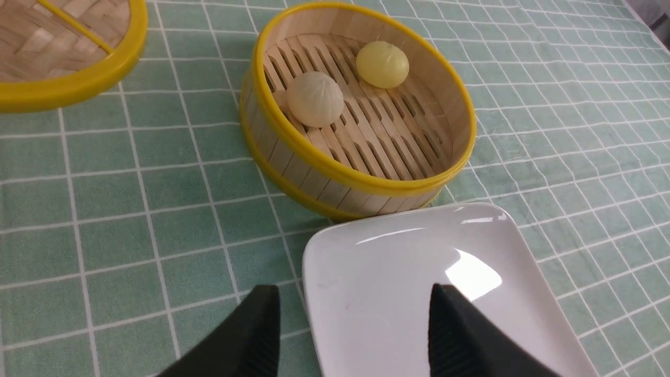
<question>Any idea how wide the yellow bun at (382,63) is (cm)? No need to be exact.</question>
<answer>I'd say 5 centimeters.</answer>
